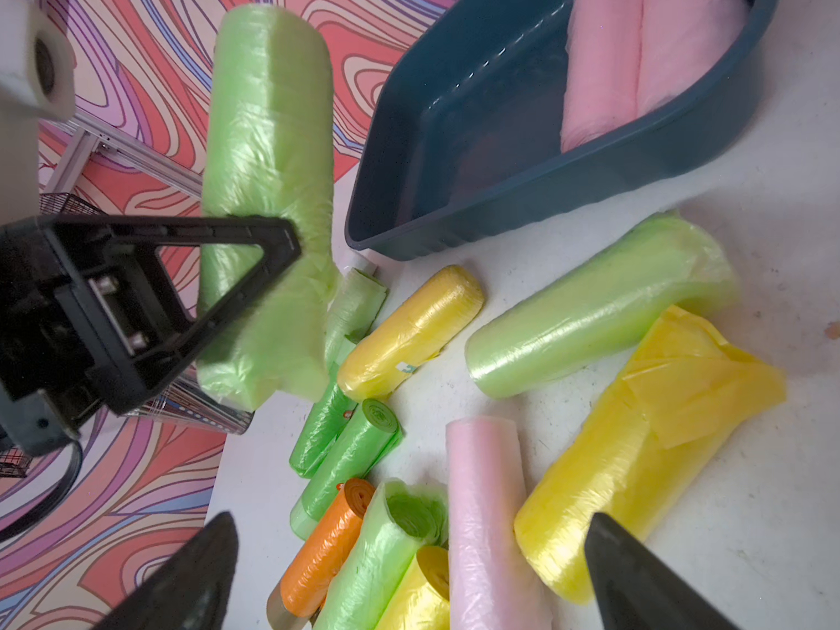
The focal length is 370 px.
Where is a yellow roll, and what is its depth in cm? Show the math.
Location: (689, 386)
Edges: (527, 559), (733, 346)
Size in the image = sqrt((733 - 527)^2 + (559 - 346)^2) = 296 px
Actual size: about 13.8 cm
Distance from the camera = focal length * actual size / size in the image = 370 * 13.8 / 296 = 17.2 cm
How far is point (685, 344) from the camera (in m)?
0.170
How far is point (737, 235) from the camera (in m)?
0.205
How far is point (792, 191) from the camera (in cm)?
19.2
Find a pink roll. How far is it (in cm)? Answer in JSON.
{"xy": [501, 617], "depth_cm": 20.0}
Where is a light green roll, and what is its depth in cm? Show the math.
Location: (268, 172)
Edges: (202, 205), (331, 209)
Size in the image = sqrt((331 - 202)^2 + (209 - 205)^2) = 129 px
Actual size: about 5.4 cm
Distance from the camera = focal length * actual size / size in the image = 370 * 5.4 / 129 = 15.5 cm
